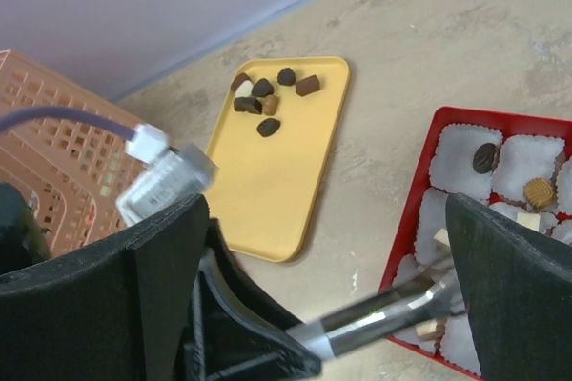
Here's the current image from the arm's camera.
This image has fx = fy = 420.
1. Does a forward translation of 17 cm leave the gripper's fingertips short of the point level with the red box at x=514, y=124?
yes
2. Hey, can you tell whether the red box at x=514, y=124 is left or right of the gripper in this picture?
right
